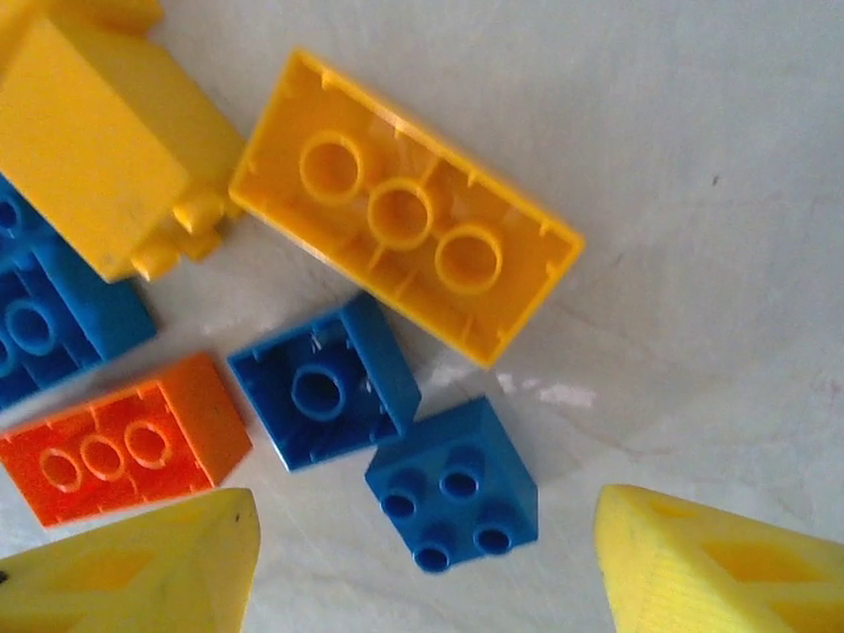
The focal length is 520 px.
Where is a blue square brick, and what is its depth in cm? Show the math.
Location: (452, 501)
Edge pixels: (395, 527), (518, 457)
Size in the image = √((518 − 395)² + (527 − 457)²) = 142 px
Actual size ≈ 3.5 cm
Distance from the camera = focal length × actual size / size in the image = 520 × 3.5 / 142 = 12.8 cm
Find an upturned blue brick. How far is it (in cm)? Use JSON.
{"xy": [323, 383], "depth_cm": 12.6}
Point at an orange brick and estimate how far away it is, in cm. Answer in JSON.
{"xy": [119, 442], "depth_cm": 13.5}
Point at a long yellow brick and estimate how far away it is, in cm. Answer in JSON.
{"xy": [402, 218], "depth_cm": 10.9}
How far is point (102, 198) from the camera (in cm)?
10.0
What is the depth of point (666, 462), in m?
0.13
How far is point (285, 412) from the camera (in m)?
0.13
